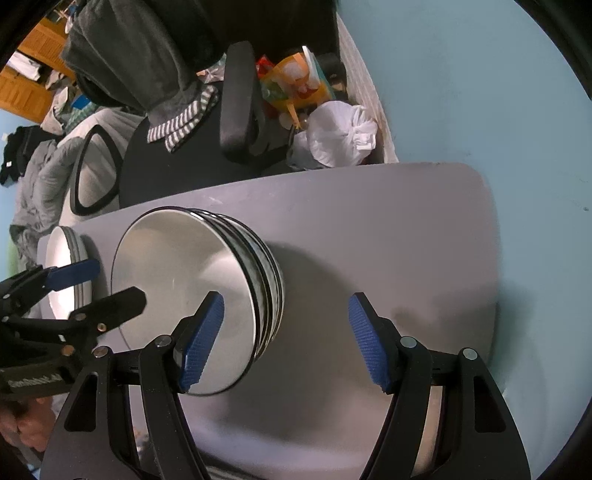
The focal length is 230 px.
depth at the spot at 209,285 (meters): 0.160
front-most of the spot at 98,206, the spot at 437,396: spot at 437,396
lens-to-spot at 275,193 distance (meters): 0.198
depth at the spot at 200,158 (meters): 0.481
the spot at 292,420 camera depth (meters): 0.181
